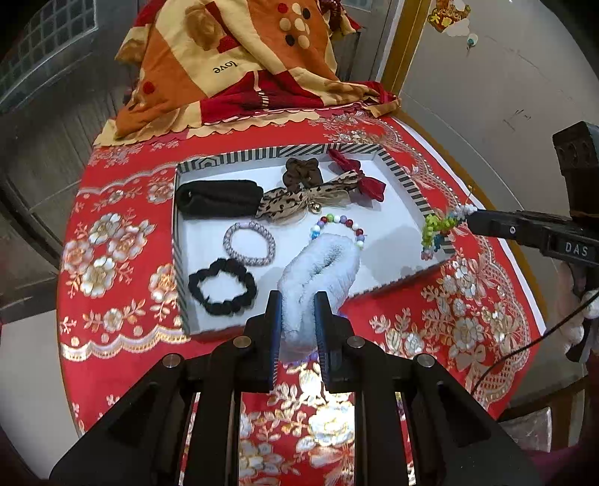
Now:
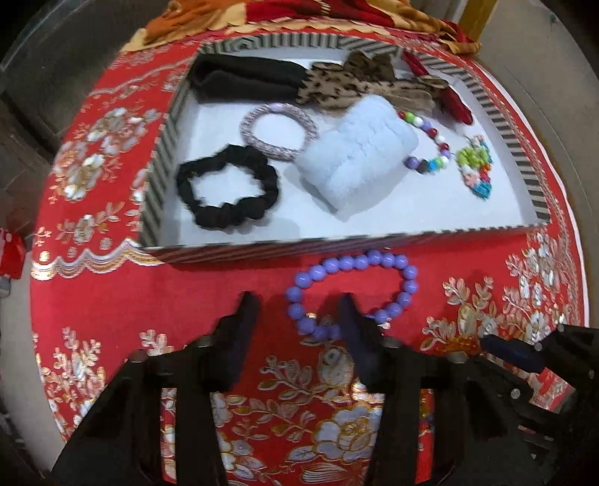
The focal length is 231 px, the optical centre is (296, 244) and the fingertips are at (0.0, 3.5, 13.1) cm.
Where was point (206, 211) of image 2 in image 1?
[215, 306]
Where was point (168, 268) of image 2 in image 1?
[194, 343]
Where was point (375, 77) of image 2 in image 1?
[307, 184]
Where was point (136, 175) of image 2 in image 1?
[150, 279]
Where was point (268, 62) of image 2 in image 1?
[230, 184]
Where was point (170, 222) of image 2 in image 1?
[191, 315]
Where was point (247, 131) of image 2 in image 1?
[229, 248]
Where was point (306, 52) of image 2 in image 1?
[255, 164]
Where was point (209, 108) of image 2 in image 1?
[194, 225]
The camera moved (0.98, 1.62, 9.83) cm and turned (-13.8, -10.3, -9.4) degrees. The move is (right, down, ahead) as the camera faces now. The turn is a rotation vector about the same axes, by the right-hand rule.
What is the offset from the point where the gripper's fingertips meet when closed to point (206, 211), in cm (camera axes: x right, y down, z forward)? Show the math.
Same point in image 1: (215, 306)
Lens distortion: too large to triangulate
Depth by eye ≈ 13.1 cm
Right of the camera ≈ -5.4 cm
Down from the camera ≈ -2.0 cm
From the fingertips = (right, down, depth) − fingertips = (-5.4, -2.0, 13.1) − (0.0, 3.5, 13.1) = (-5.4, -5.5, 0.0) cm
If I closed now, would that point be between the fingertips? no
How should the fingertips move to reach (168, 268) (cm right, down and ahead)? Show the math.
Same point in image 1: (194, 343)
Lens distortion: too large to triangulate
Depth by eye ≈ 13.3 cm
Right of the camera ≈ -8.3 cm
Down from the camera ≈ 1.6 cm
From the fingertips = (right, down, depth) − fingertips = (-8.3, 1.6, 13.3) − (0.0, 3.5, 13.1) = (-8.3, -1.9, 0.2) cm
If I closed now, would that point be between the fingertips? no
